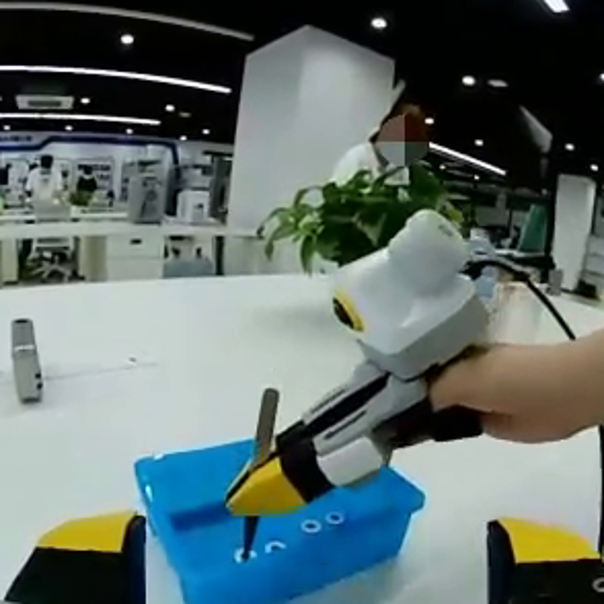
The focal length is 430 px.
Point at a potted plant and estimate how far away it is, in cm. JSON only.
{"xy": [335, 220], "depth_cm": 77.0}
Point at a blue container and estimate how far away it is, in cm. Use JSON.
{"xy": [313, 547], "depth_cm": 22.5}
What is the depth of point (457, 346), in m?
0.22
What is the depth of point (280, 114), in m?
3.05
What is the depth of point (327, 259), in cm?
79.0
